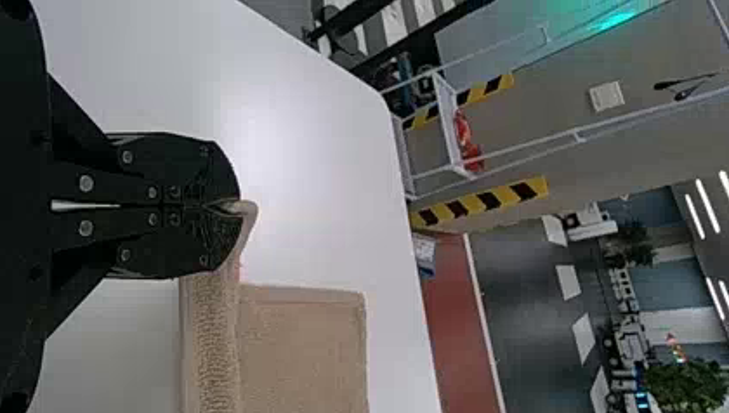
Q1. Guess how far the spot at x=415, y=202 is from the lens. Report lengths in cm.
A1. around 229.2 centimeters

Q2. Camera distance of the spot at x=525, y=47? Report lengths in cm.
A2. around 203.1 centimeters

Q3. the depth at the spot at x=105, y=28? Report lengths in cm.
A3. around 30.3 centimeters

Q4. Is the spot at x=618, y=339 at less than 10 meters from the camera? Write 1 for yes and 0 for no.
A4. 1

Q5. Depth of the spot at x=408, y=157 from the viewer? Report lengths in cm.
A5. around 238.1 centimeters

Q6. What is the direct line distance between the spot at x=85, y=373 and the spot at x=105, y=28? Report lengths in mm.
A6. around 263 millimeters

